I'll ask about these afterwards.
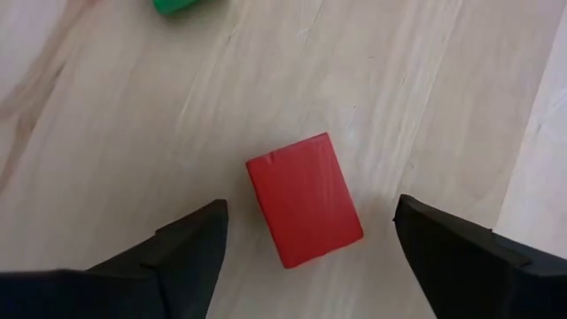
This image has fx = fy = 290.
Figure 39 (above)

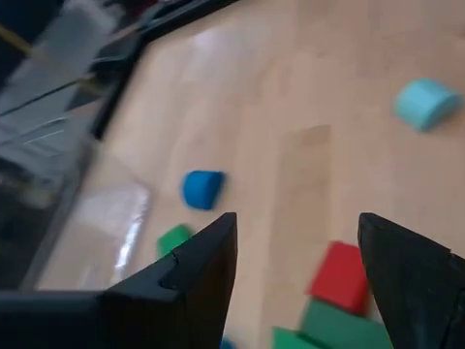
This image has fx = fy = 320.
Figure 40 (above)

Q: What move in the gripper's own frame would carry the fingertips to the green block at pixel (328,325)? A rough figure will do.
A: right 2 centimetres, then down 8 centimetres, then forward 4 centimetres
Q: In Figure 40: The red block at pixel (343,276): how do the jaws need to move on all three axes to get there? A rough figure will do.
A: right 3 centimetres, then down 6 centimetres, then forward 6 centimetres
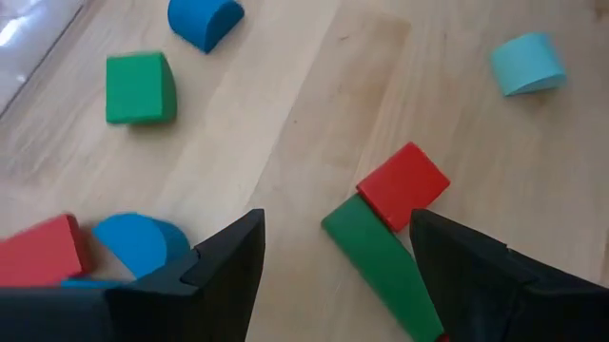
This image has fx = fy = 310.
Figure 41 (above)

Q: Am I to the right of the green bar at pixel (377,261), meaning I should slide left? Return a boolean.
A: false
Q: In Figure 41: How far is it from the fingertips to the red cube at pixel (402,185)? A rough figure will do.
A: approx. 6 centimetres
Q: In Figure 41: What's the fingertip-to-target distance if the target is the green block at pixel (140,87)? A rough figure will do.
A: approx. 13 centimetres
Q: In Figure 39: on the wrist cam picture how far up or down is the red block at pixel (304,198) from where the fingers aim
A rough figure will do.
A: up 1 centimetre
